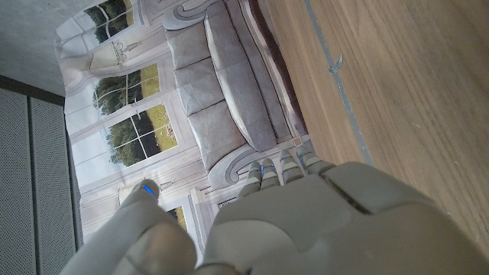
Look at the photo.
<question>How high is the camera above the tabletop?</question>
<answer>6.1 in</answer>
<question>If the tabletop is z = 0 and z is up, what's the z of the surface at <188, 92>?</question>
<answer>13.8 in</answer>
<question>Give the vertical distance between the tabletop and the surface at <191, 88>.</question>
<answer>13.2 in</answer>
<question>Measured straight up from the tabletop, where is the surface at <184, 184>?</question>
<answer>17.5 in</answer>
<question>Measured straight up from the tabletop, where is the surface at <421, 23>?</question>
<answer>0.0 in</answer>
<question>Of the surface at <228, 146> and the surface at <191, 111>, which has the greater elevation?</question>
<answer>The surface at <191, 111></answer>
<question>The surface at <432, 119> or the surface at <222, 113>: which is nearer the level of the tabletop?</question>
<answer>The surface at <432, 119></answer>
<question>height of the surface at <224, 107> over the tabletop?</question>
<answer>9.6 in</answer>
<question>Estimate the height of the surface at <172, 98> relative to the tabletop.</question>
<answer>16.2 in</answer>
